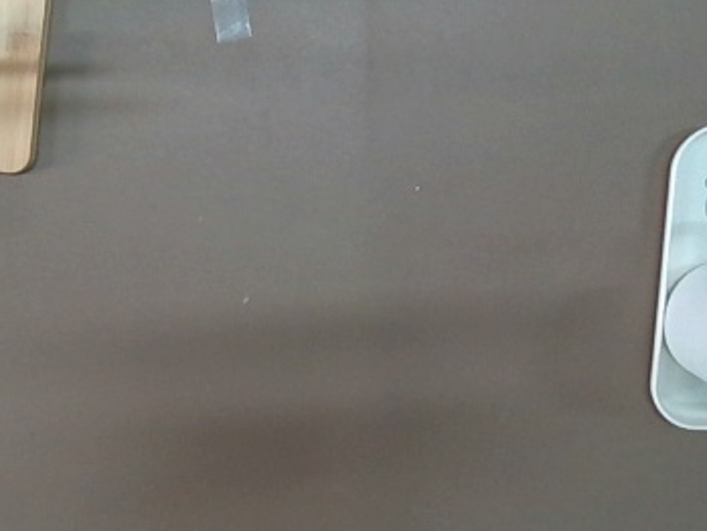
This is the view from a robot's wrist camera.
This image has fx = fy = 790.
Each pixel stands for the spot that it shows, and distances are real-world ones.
[INFO] Distance (pixel <19, 240>, pixel <365, 78>): 272 mm
[INFO] true distance pixel <554, 142> to pixel <554, 307>: 117 mm
[INFO] pixel <618, 499> observed depth: 600 mm
[INFO] pixel <19, 240> depth: 547 mm
[INFO] distance camera to pixel <633, 284>: 579 mm
[INFO] pixel <633, 284>–pixel <618, 499> distance: 163 mm
[INFO] pixel <687, 230> range from camera: 574 mm
